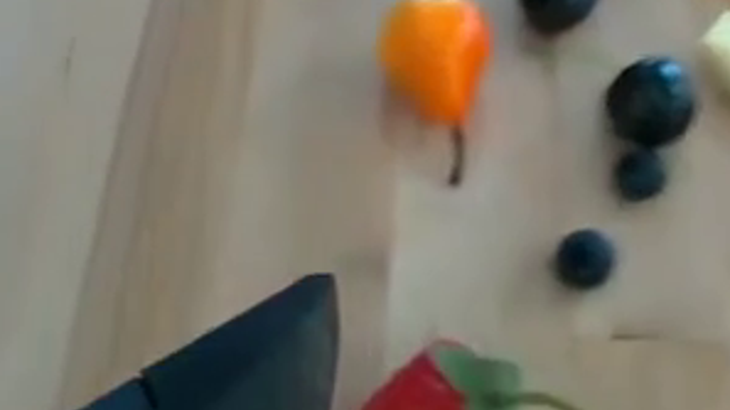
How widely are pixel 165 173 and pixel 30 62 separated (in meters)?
0.06

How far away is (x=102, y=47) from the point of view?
0.791ft

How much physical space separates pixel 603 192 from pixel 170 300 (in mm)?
115

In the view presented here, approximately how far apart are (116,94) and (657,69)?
14.9 centimetres

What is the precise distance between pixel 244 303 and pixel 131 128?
62 mm

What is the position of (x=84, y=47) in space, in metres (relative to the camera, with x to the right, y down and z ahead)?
(-0.079, -0.046, 0.241)

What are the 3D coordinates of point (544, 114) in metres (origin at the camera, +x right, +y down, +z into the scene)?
(0.052, -0.026, 0.226)

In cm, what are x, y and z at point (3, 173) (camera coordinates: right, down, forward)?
(-9.2, -0.9, 22.2)

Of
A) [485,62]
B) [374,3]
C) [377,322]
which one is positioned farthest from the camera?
[374,3]

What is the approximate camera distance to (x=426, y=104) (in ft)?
0.70

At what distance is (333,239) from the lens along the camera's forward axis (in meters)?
0.21

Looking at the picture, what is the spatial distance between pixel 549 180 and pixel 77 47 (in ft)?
0.46

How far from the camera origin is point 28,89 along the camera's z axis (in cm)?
23.5

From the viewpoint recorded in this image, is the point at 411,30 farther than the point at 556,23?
No

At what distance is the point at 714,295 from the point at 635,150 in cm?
4.3

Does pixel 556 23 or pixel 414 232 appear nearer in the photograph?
pixel 414 232

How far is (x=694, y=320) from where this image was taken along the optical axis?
194 millimetres

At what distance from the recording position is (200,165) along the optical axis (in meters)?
0.22

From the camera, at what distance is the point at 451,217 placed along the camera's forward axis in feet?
0.69

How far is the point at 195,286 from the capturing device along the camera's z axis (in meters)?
0.20

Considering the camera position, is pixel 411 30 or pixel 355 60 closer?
pixel 411 30

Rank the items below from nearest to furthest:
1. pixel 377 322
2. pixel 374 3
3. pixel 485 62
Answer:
pixel 377 322 → pixel 485 62 → pixel 374 3

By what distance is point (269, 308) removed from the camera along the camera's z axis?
9.4 centimetres
